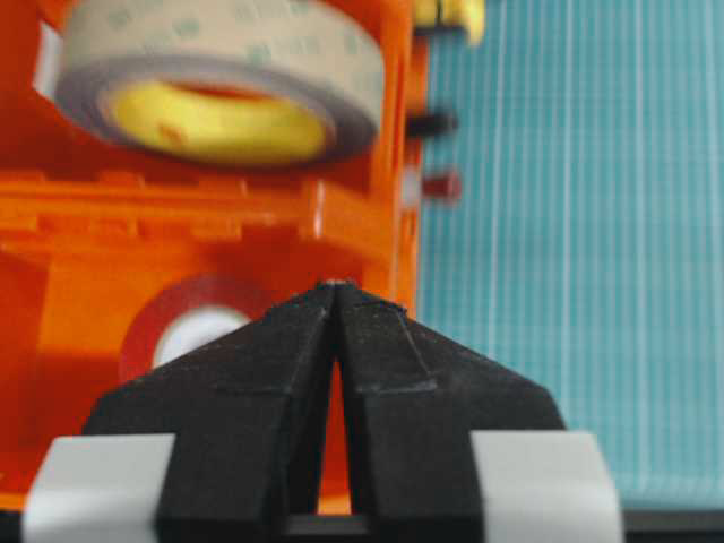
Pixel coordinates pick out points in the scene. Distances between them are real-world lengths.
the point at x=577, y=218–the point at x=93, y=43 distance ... 379 millimeters
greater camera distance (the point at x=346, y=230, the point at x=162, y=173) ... The point at x=162, y=173
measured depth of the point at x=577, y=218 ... 516 millimeters
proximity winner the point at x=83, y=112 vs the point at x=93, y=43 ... The point at x=93, y=43
